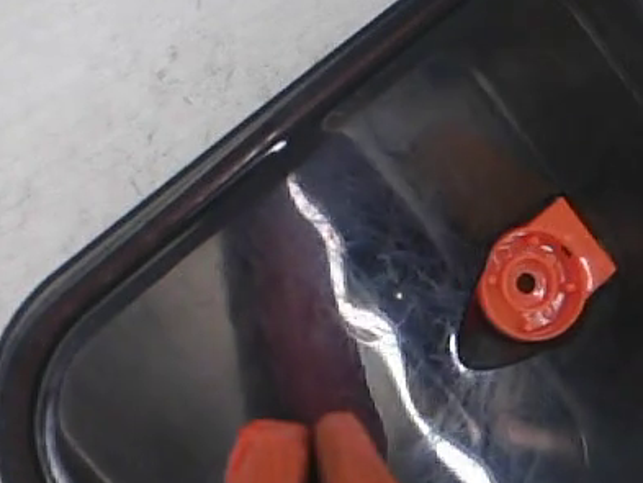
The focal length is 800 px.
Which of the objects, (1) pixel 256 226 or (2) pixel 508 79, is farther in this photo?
(2) pixel 508 79

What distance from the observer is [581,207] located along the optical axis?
28.6 centimetres

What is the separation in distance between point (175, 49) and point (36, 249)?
0.253ft

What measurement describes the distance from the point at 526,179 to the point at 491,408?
0.258 feet

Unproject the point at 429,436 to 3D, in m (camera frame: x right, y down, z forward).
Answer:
(0.034, 0.062, 0.257)

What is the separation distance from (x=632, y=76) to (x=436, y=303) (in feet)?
0.31

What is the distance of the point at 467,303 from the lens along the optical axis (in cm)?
26.2

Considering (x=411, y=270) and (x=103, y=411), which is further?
(x=411, y=270)

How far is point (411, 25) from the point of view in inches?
8.49

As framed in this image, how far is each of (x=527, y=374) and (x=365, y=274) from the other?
0.210ft

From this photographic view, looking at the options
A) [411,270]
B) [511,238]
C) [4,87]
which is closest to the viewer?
[511,238]

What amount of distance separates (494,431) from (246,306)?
90 mm

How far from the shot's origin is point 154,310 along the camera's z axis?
246 millimetres

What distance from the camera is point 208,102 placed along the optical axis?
0.856ft

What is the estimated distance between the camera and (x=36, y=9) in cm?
24.5

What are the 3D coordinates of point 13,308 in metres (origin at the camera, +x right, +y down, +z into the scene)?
(-0.089, 0.020, 0.233)

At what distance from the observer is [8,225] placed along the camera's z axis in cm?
23.5

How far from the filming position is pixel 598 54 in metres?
0.26

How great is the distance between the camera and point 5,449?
17.1 cm

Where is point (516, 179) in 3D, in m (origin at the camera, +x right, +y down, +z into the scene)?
(0.066, -0.021, 0.277)

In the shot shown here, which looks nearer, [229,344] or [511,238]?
[511,238]

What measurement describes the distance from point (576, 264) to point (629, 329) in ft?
0.23

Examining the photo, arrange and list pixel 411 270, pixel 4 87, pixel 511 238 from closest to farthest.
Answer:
1. pixel 511 238
2. pixel 4 87
3. pixel 411 270
